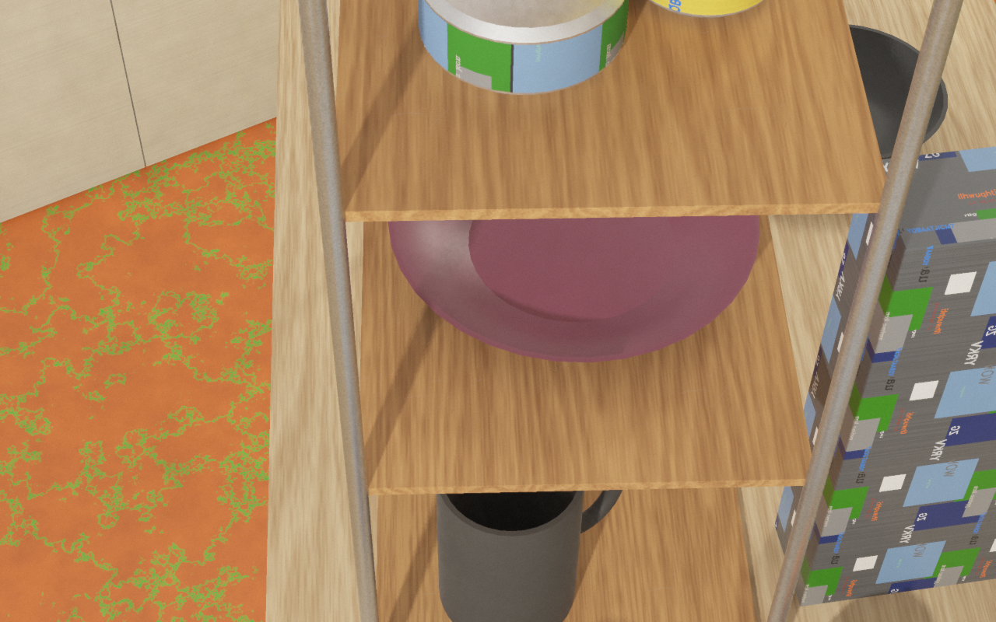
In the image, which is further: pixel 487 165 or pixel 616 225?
pixel 616 225

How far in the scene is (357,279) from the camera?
3.653 feet

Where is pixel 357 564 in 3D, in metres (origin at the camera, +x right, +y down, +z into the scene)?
(-0.068, 0.122, 0.826)

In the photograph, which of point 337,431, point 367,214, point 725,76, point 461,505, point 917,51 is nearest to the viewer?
point 367,214

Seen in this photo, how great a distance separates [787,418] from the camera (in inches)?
31.87

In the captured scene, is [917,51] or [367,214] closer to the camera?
[367,214]

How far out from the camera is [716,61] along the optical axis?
694 mm

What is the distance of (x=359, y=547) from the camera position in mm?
813

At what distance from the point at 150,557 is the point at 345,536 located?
0.95 meters

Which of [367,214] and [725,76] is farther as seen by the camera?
[725,76]

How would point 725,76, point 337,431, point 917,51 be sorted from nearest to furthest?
point 725,76 → point 337,431 → point 917,51

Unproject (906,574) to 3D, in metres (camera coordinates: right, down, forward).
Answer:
(0.228, 0.147, 0.953)

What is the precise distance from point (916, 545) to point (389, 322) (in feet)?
1.04

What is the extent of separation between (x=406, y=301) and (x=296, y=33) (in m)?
0.47

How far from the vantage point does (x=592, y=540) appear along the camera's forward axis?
98.2 cm

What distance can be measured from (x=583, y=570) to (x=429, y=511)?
0.10 metres

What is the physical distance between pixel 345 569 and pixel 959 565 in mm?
345

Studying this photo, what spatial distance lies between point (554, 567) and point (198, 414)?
1.18 meters

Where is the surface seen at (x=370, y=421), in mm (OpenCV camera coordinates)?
(-60, 52, 806)

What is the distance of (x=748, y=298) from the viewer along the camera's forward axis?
857 mm

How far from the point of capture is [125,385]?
2036mm

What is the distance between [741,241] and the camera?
2.800 feet

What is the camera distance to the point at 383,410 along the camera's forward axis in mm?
810
